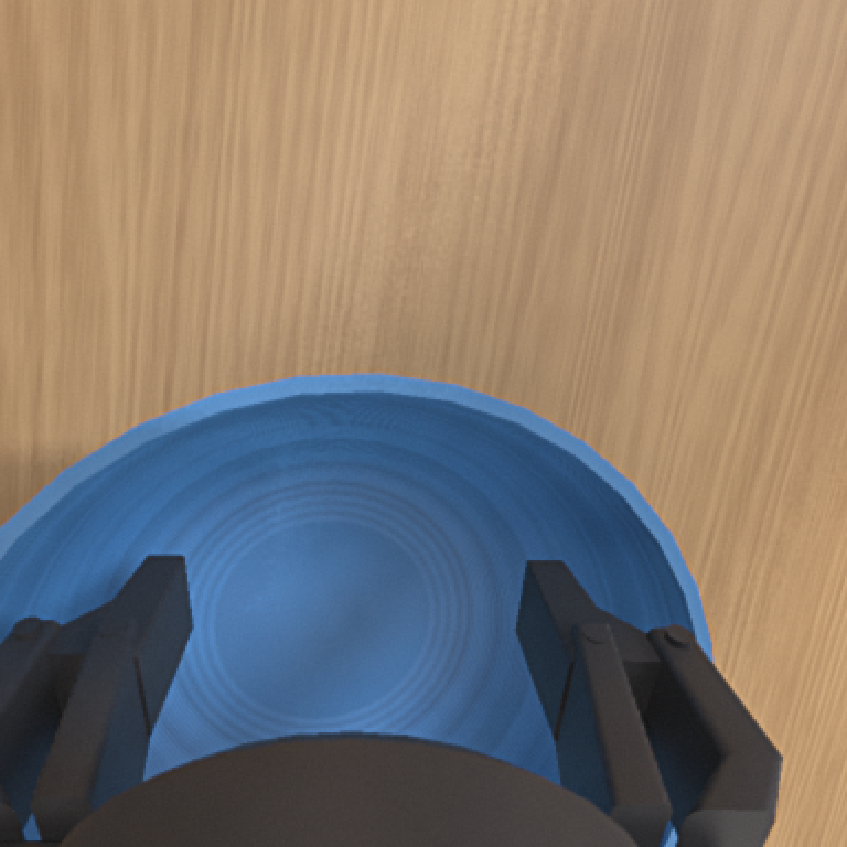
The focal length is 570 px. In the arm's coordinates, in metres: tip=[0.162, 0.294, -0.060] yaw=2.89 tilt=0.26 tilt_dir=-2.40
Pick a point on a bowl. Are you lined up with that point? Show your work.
Bowl: at (323, 567)
Spot straight below the gripper: (339, 540)
Gap right in the picture ≈ -0.005 m
Gap up in the picture ≈ -0.009 m
Picture right, in the arm's axes = (cos(yaw), sin(yaw)) = (cos(2.89), sin(2.89)) = (-0.969, 0.249)
Picture up, in the arm's axes = (-sin(yaw), cos(yaw)) = (-0.249, -0.969)
Move = gap right · picture right + gap up · picture up = -0.005 · (-0.969, 0.249) + (-0.009) · (-0.249, -0.969) = (0.007, 0.007) m
New position = tip + move = (0.162, 0.294) + (0.007, 0.007) = (0.169, 0.301) m
Distance to move = √(0.007² + 0.007²) = 0.010 m
Lined up (within 0.02 m)? 0.010 < 0.02, so yes
